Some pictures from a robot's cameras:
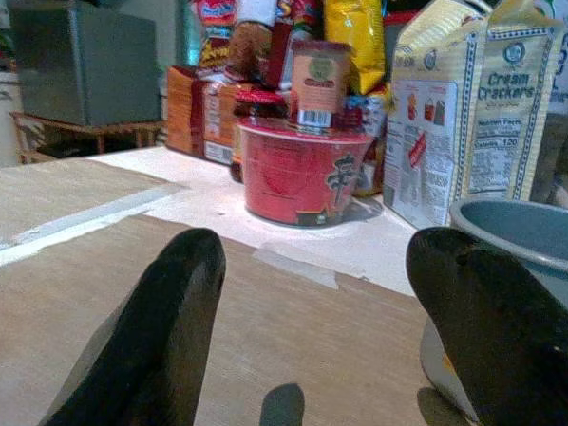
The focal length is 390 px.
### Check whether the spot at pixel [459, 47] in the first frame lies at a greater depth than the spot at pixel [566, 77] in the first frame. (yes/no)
no

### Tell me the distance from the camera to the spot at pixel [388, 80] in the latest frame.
445 millimeters

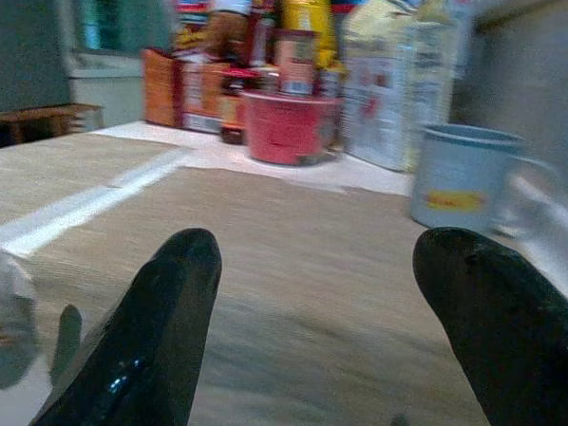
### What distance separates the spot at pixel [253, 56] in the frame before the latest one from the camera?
489 millimeters

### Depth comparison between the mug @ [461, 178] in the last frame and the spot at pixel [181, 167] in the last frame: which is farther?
the spot at pixel [181, 167] in the last frame

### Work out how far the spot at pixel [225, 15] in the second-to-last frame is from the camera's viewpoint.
496 millimeters

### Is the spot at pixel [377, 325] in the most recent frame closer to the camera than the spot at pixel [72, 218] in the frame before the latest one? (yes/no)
yes

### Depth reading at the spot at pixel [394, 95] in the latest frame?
463 millimeters

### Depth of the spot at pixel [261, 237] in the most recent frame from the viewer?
282 millimeters

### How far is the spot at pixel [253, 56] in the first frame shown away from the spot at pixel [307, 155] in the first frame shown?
234 millimeters

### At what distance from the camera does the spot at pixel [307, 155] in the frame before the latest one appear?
321 millimeters

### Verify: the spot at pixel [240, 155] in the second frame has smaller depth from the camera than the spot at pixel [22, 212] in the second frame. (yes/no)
no

